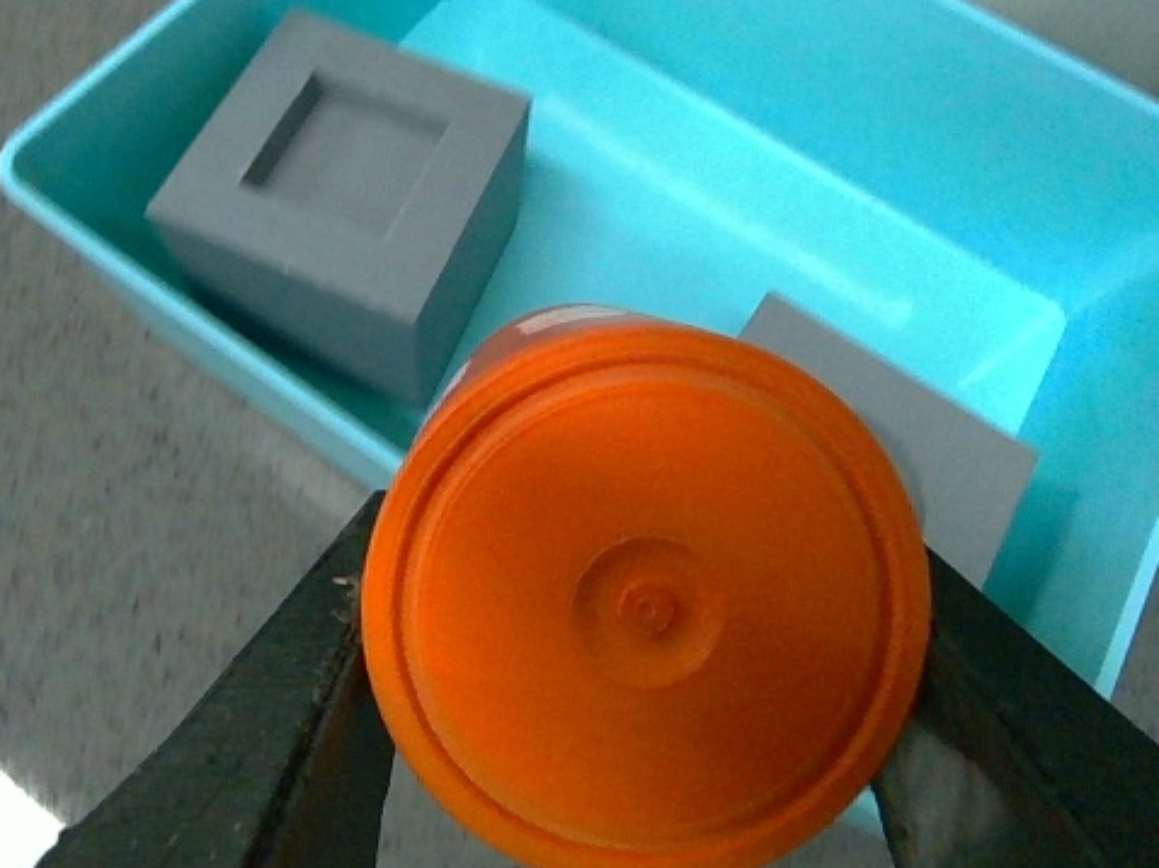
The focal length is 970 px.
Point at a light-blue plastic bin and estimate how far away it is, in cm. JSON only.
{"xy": [769, 110], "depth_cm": 39.5}
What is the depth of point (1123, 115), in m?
0.304
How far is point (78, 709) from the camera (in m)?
0.299
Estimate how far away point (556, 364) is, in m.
0.075
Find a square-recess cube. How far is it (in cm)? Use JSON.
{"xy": [338, 209], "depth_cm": 29.8}
